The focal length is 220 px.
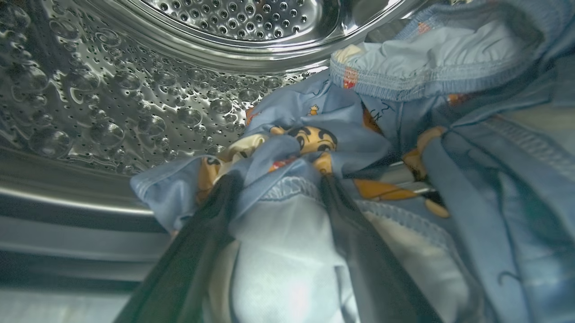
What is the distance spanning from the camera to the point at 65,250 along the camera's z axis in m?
0.10

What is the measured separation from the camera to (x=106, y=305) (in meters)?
0.09

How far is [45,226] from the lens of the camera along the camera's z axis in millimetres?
94

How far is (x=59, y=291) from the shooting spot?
0.09 meters

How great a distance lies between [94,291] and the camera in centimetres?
9.4

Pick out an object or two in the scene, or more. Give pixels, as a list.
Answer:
- clothes (448, 134)

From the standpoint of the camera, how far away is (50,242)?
0.09 metres
